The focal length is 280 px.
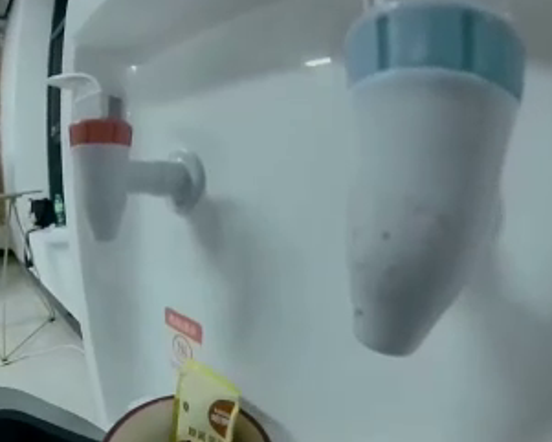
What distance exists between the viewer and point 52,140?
1831mm

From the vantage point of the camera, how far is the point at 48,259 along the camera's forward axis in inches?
49.43

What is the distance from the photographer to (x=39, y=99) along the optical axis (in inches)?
70.27

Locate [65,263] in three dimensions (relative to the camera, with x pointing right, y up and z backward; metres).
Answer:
(-1.030, -0.153, -1.109)

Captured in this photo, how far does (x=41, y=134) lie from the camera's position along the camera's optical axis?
5.977ft

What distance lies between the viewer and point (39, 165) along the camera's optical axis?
182.7 centimetres

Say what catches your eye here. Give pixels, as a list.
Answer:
- yellow sachet (204, 439)
- blue tap (420, 180)

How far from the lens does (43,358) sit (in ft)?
2.835

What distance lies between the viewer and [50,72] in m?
1.776

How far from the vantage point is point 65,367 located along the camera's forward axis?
84.5cm
